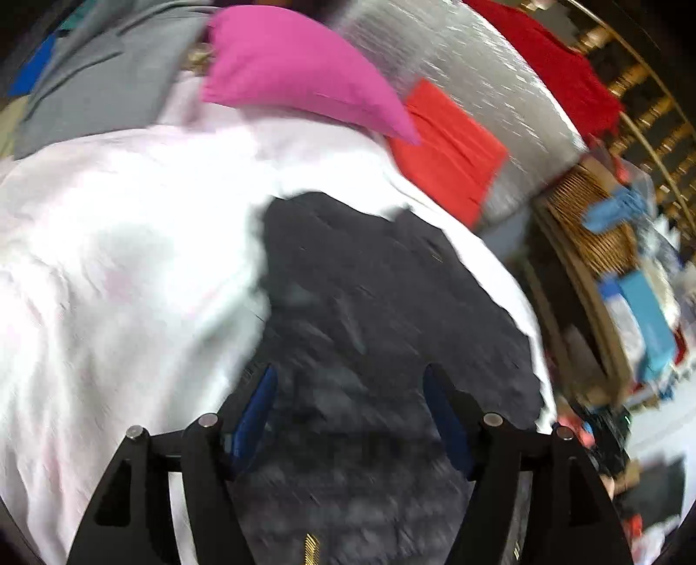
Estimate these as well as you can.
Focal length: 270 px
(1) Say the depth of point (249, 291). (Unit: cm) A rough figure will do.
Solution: 22
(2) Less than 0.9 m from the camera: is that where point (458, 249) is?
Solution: Yes
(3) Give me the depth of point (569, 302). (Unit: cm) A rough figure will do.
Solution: 82
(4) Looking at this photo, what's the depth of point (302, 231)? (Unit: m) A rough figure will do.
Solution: 0.24
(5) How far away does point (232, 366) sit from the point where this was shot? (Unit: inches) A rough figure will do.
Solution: 7
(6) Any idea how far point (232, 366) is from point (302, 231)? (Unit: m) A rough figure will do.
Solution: 0.13
